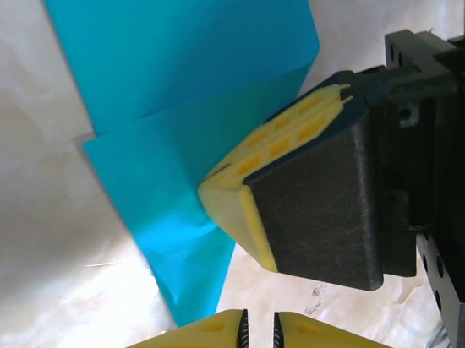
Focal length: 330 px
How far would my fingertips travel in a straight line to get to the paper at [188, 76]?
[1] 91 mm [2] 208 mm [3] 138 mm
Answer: [1]
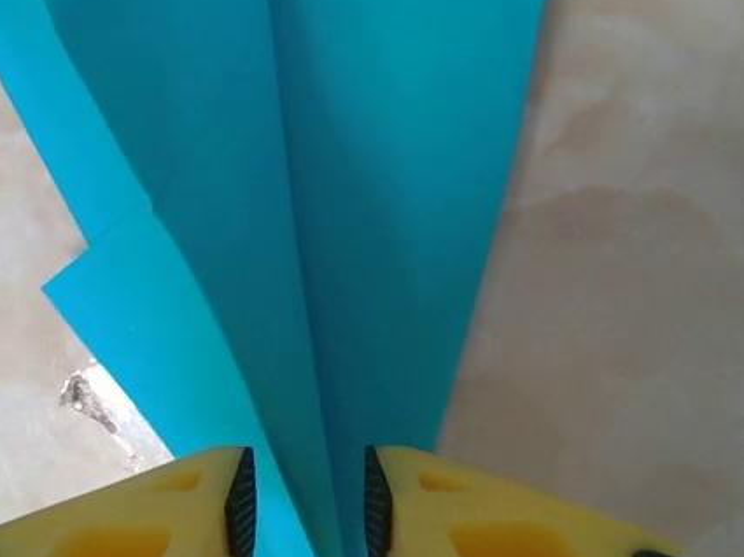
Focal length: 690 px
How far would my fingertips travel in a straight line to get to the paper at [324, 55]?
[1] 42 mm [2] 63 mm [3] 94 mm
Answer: [2]
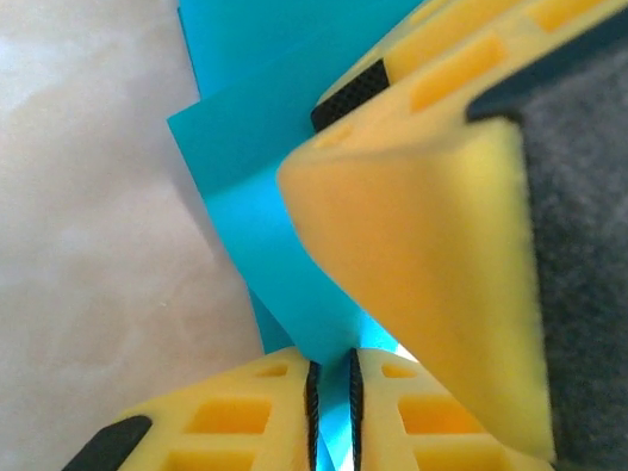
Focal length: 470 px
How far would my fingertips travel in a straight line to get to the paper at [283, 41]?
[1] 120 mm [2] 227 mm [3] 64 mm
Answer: [3]
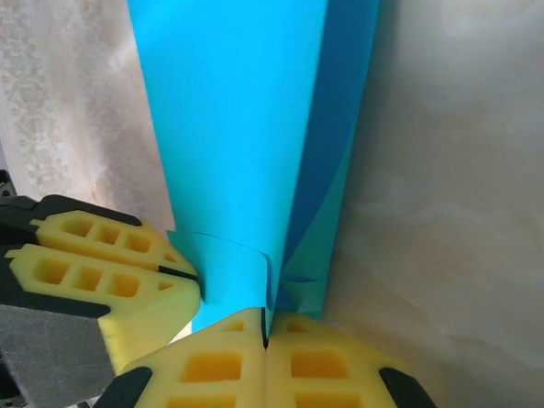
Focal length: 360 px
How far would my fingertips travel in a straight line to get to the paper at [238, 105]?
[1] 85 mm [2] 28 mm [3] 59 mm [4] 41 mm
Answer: [3]
